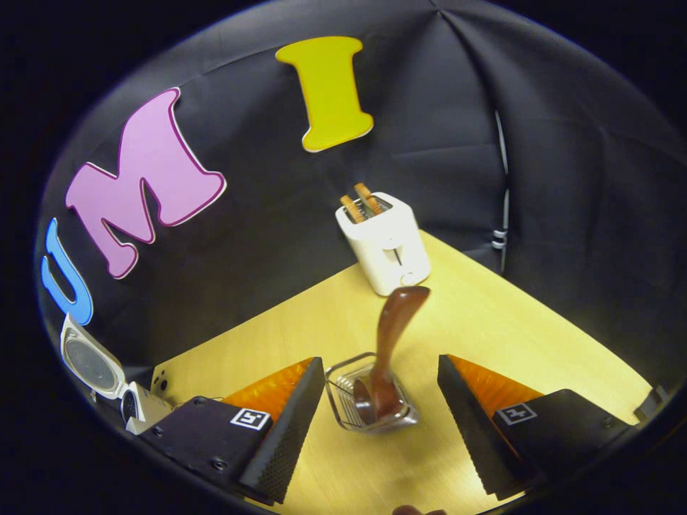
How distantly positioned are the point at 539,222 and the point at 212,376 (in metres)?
0.89

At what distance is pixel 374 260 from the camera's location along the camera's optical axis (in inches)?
15.12

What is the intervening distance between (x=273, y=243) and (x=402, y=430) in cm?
45.4

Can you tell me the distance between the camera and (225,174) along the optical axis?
0.35 metres

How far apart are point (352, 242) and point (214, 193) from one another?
271mm

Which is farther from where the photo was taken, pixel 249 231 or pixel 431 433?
pixel 249 231

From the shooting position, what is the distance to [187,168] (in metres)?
0.30

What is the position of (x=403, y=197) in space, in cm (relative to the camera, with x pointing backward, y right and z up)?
(-52.5, 14.3, 16.5)

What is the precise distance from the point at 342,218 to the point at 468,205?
0.33 metres

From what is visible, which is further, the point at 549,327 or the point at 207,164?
the point at 207,164

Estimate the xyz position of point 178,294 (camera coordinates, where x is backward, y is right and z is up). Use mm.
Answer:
(-428, -388, -91)

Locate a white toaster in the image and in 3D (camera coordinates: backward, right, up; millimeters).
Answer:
[388,244], at (-362, 71, 24)

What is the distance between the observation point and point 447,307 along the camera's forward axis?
34.6cm

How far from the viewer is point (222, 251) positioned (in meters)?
0.43

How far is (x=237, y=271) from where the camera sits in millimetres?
477

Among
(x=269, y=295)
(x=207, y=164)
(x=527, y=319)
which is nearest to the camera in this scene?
(x=527, y=319)

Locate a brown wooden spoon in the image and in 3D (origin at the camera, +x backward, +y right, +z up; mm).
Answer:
[393,329], at (-159, 36, -60)

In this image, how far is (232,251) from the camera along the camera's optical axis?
1.464 feet

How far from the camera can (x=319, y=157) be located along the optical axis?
0.42 m

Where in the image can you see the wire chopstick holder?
(341, 400)

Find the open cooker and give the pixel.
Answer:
[94, 366]

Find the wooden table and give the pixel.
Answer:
(520, 336)
